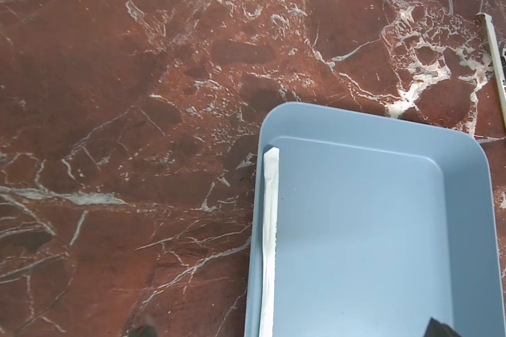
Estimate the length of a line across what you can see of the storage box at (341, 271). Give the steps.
Physical span ≈ 18.6 cm
Edges: (249, 265), (501, 283)
Apparent span = √((501 − 249)² + (283 − 265)²) = 253 px
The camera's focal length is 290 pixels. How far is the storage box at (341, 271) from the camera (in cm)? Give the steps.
Depth = focal length × physical span ÷ apparent span = 290 × 18.6 ÷ 253 = 21.3 cm
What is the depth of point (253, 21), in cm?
24.7
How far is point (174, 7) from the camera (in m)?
0.232
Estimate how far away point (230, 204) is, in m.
0.209
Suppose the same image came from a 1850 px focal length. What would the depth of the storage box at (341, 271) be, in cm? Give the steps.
Depth = focal length × physical span ÷ apparent span = 1850 × 18.6 ÷ 253 = 136.0 cm
